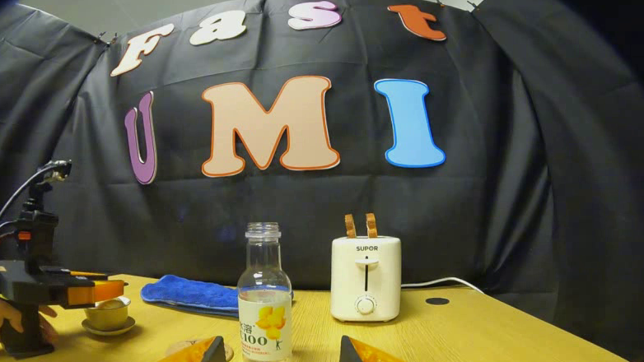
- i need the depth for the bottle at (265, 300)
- 8.7in.
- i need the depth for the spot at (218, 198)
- 24.5in.
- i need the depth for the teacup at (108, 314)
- 8.3in.
